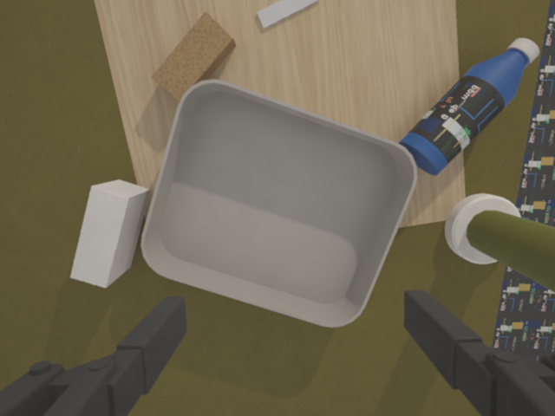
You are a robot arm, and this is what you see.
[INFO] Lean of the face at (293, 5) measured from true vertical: 89 degrees
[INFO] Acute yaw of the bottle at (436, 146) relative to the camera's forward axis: 47 degrees
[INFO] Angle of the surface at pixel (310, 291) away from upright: 90 degrees
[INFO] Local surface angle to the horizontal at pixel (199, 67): 0 degrees
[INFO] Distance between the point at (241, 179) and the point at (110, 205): 6 inches
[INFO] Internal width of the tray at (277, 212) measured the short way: 9 inches
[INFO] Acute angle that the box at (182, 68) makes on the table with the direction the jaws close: 45 degrees
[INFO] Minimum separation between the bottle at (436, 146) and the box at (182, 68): 9 inches
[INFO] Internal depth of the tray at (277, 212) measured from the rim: 2 inches
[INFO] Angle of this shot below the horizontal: 79 degrees
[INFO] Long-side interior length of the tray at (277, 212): 11 inches
